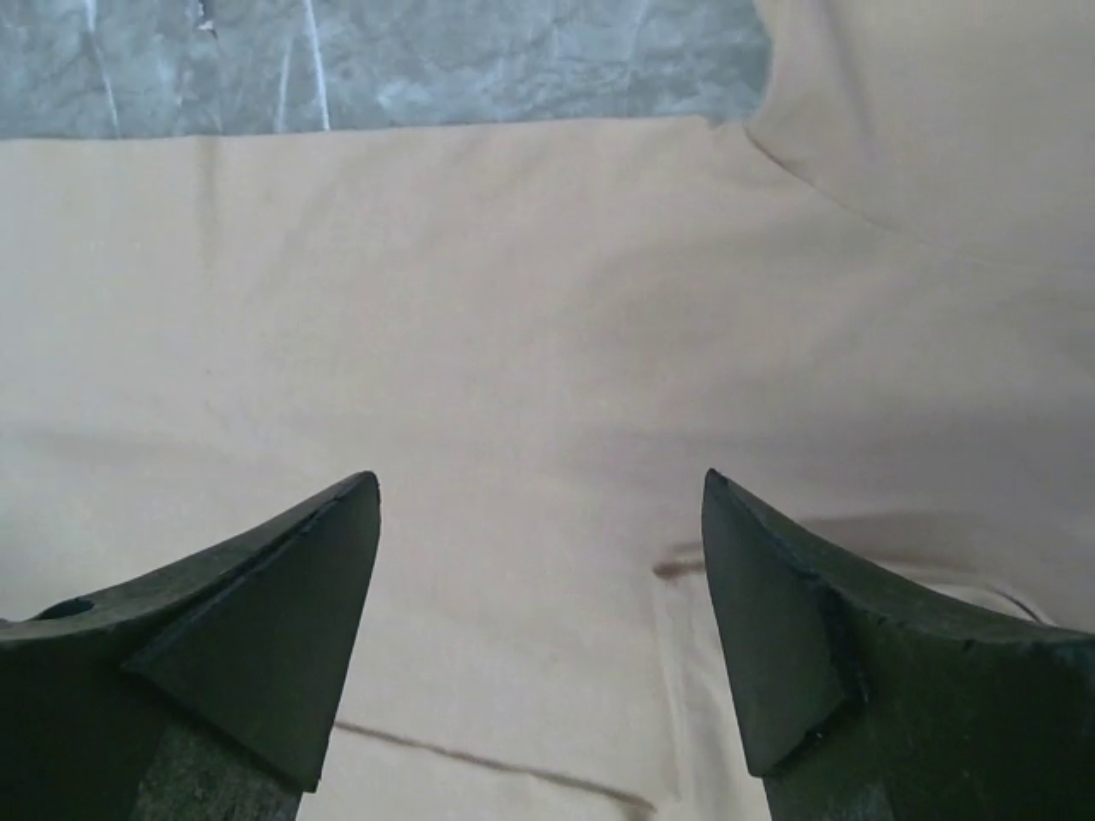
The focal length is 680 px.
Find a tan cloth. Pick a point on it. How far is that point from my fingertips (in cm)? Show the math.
Where the fingertips would meet: pixel (536, 490), depth ≈ 14.9 cm
Tan cloth: pixel (538, 324), depth ≈ 21.8 cm
Ahead = object depth - fingertip depth = 21.8 - 14.9 = 6.9 cm
Right of the fingertips ≈ -0.2 cm
Down from the fingertips ≈ -4.5 cm
Distance = √(ahead² + right² + down²) = √(6.9² + (-0.2)² + (-4.5)²) = 8.2 cm
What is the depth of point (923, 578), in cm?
19.0
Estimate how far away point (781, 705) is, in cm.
9.3
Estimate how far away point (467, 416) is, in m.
0.230
